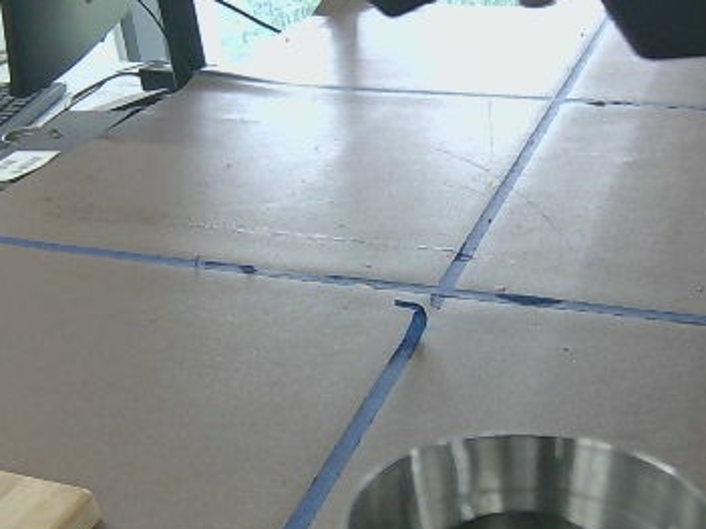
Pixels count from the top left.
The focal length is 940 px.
Question: Estimate the camera's range to the spot at pixel (391, 3). Give it in millimeters. A rough figure will do.
Answer: 186 mm

Question: Where along the depth axis is the spot at pixel (198, 103), counting from the camera (millimeters)? A rough figure will do.
Answer: 987 mm

Question: What is the distance between the camera and the spot at pixel (387, 525) (millimeters)? A rough figure will do.
Answer: 123 mm

Question: closer to camera: the spot at pixel (447, 234) or the spot at pixel (37, 47)?
Answer: the spot at pixel (447, 234)

Question: How far off is the spot at pixel (532, 73) from whoever took this picture (millimeters)? A rough figure will do.
Answer: 1003 mm

